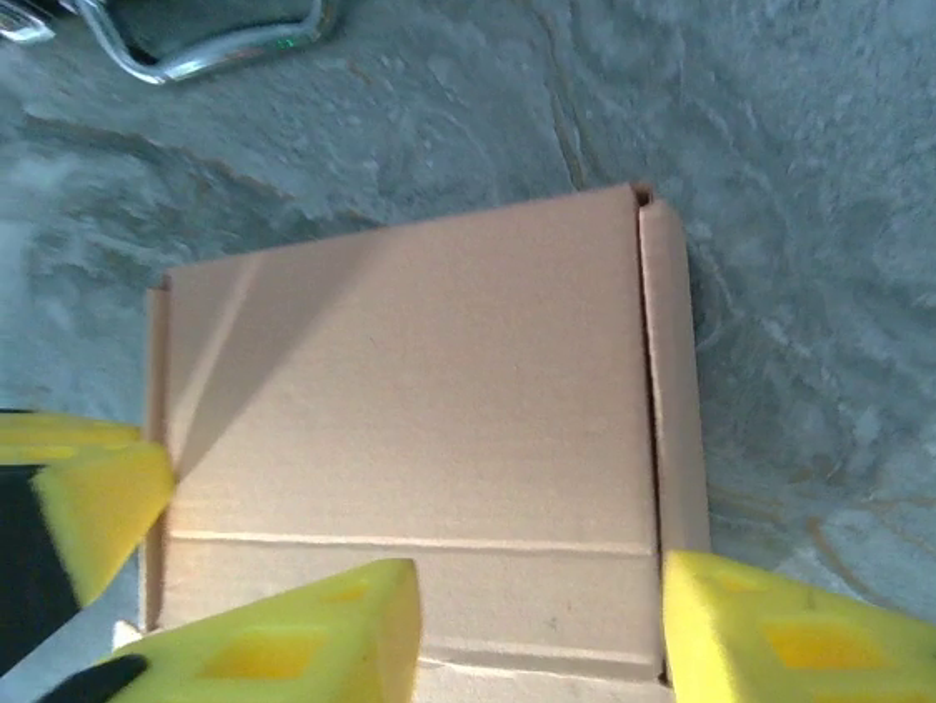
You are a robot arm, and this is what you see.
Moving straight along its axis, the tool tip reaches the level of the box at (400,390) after 66 mm.
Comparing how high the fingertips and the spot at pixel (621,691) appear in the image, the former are higher.
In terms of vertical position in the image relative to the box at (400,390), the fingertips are further down.
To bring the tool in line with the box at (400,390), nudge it left.
